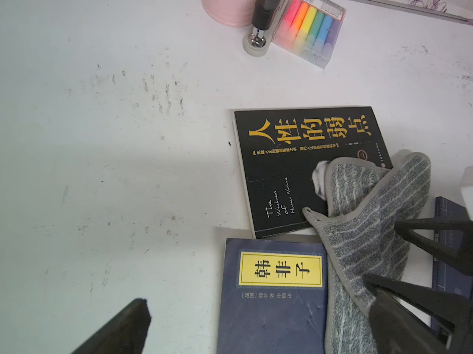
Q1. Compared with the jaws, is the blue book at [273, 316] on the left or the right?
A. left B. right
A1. B

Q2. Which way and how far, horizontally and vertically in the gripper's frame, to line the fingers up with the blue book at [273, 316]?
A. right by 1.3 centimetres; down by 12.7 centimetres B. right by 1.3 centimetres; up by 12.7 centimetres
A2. A

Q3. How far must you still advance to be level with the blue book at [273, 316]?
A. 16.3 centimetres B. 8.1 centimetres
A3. B

